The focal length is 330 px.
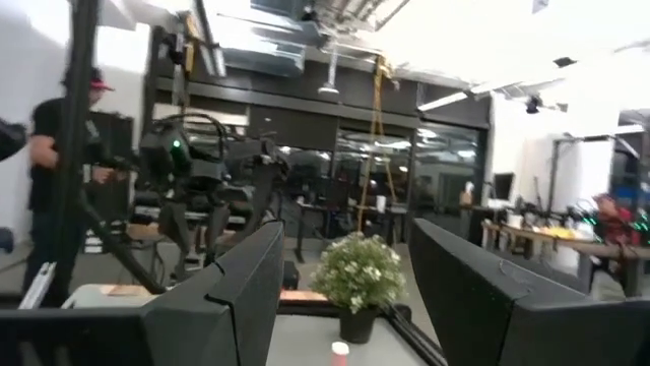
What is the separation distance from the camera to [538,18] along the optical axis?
10.464ft

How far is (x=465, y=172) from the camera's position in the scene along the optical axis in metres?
5.14

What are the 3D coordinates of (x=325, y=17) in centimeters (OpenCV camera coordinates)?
(3.2, -164.2, 333.7)

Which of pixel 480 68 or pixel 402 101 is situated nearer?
pixel 480 68

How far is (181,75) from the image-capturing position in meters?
3.18

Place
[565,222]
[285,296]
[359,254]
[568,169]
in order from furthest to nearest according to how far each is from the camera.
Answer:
[568,169] → [565,222] → [285,296] → [359,254]

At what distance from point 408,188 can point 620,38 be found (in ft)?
9.32

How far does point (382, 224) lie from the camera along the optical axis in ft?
14.39

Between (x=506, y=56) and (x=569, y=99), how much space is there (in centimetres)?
148.5

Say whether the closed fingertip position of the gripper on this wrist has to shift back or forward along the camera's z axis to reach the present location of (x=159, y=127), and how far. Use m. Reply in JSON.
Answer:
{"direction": "forward", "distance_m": 0.411}

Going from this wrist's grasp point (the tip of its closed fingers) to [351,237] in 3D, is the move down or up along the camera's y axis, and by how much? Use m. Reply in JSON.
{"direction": "down", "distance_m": 0.101}

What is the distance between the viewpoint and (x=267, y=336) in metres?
0.09

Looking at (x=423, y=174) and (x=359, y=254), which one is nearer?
(x=359, y=254)

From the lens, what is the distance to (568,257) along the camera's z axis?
9.544ft

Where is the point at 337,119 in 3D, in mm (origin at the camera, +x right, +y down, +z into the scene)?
(223, -880, 4811)

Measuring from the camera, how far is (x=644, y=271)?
8.785 ft

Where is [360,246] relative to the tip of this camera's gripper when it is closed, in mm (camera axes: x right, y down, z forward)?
(64, 113, 546)

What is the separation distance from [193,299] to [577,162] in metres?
4.41

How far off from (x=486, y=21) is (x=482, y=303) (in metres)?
3.99

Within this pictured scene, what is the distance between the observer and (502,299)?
6.1 centimetres

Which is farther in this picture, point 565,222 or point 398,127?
point 398,127

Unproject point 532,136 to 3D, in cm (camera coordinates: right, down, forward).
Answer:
(305.4, -62.9, 476.5)

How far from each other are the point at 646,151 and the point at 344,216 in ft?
10.69

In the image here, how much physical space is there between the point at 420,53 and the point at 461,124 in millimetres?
1580

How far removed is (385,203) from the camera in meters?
4.29

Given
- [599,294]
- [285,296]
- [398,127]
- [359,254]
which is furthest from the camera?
[398,127]

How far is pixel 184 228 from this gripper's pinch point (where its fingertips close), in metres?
0.43
